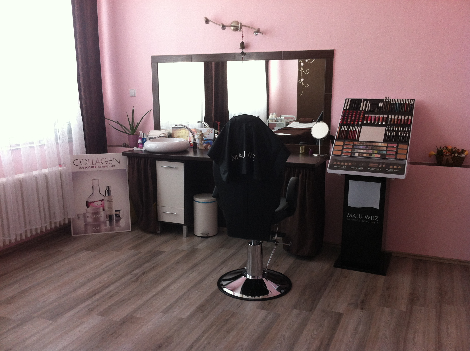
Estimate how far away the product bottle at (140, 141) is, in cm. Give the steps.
Edges: (140, 130), (140, 149)
Physical span: about 19.2 cm
Apparent span = 149 - 130 = 19 px
Focal length: about 470 px
Depth = focal length * physical span / apparent span = 470 * 19.2 / 19 = 474.9 cm
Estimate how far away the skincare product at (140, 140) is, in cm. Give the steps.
Edges: (140, 130), (140, 149)
Physical span: about 19.2 cm
Apparent span = 149 - 130 = 19 px
Depth = focal length * physical span / apparent span = 470 * 19.2 / 19 = 474.9 cm
